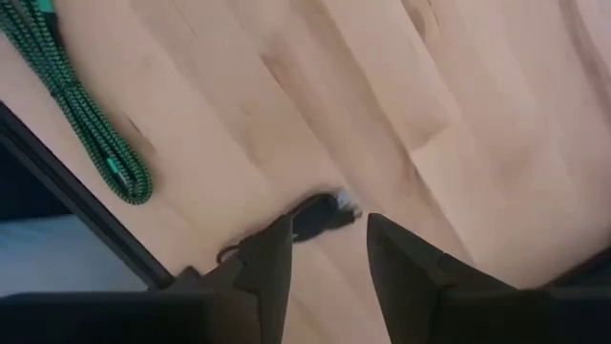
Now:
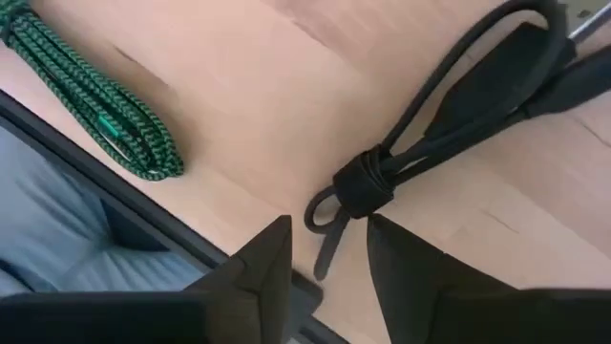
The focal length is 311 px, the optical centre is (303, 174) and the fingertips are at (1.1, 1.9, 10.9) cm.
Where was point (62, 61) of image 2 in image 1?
[95, 121]
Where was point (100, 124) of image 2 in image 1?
[107, 164]
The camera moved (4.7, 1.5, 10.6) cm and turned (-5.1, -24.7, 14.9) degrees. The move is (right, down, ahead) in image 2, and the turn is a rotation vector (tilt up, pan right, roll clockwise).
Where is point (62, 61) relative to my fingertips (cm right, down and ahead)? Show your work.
Same point in image 1: (95, 121)
Lens distortion: small
With the camera's turn undone = (95, 121) rotated by (5.1, 24.7, -14.9) degrees = (242, 135)
Parallax in x = 242 - 62 = 180 px
Pixels from centre = 242 - 303 = -61 px
Depth = (focal length · move right - pixels from centre · move ahead) / parallax = (311 · 4.7 - (-61) · 10.6) / 180 = (1461.7 - (-646.6)) / 180 = 2108.3 / 180 = 11.7 cm
Right of the camera = (x - centre x) · depth / focal length = (62 - 303) · 11.7 / 311 = -9.1 cm
Down from the camera = (y - centre y) · depth / focal length = (61 - 174) · 11.7 / 311 = -4.3 cm
Offset = (right, down, depth) - fingertips = (-9.1, -4.3, 11.7) - (1.1, 1.9, 10.9) = (-10.2, -6.2, 0.8) cm
Would closing now pinch that exact spot? no
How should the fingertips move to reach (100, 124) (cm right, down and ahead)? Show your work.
Same point in image 1: (107, 164)
Lens distortion: small
With the camera's turn undone = (107, 164) rotated by (5.1, 24.7, -14.9) degrees = (261, 167)
Parallax in x = 261 - 100 = 161 px
Pixels from centre = 261 - 303 = -42 px
Depth = (focal length · move right - pixels from centre · move ahead) / parallax = (311 · 4.7 - (-42) · 10.6) / 161 = (1461.7 - (-445.2)) / 161 = 1906.9 / 161 = 11.8 cm
Right of the camera = (x - centre x) · depth / focal length = (100 - 303) · 11.8 / 311 = -7.7 cm
Down from the camera = (y - centre y) · depth / focal length = (124 - 174) · 11.8 / 311 = -1.9 cm
Offset = (right, down, depth) - fingertips = (-7.7, -1.9, 11.8) - (1.1, 1.9, 10.9) = (-8.8, -3.8, 0.9) cm
Would closing now pinch that exact spot? no
